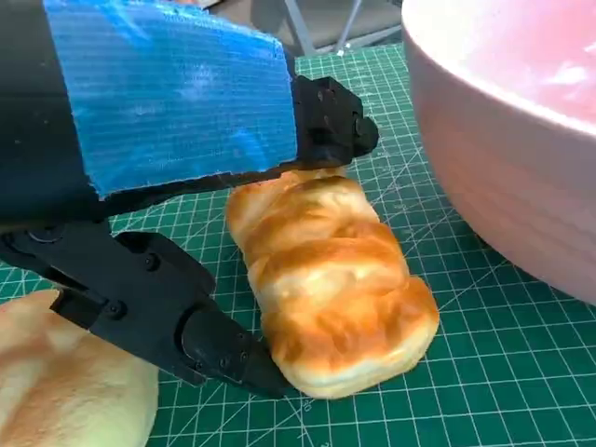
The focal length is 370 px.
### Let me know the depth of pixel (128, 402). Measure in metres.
0.117 m.

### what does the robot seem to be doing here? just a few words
picking up a bread loaf

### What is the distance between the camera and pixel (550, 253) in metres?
0.100 m.

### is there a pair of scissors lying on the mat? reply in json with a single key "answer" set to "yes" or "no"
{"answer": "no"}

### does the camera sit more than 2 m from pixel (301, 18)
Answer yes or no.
No.

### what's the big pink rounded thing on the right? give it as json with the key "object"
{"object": "bowl"}

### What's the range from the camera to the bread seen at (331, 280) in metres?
0.107 m.

